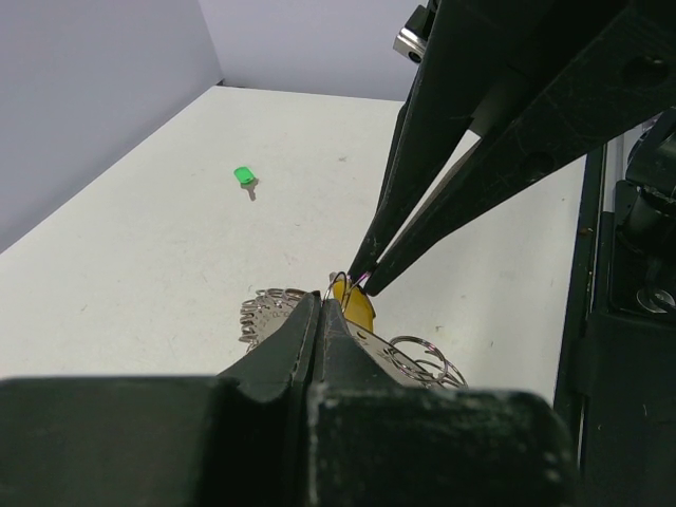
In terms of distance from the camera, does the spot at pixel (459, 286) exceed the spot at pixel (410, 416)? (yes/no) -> yes
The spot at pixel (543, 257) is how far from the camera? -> Roughly 44.0 cm from the viewpoint.
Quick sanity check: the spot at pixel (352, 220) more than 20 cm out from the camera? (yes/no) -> yes
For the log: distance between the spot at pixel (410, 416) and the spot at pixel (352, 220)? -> My estimate is 49.2 cm.
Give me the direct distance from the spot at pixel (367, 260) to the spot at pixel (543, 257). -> That's roughly 35.8 cm.
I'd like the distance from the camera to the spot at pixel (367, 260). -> About 15.1 cm.
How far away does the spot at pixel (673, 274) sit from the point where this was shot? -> Estimated at 39.4 cm.
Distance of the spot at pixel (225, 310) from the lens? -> It's about 45.1 cm away.
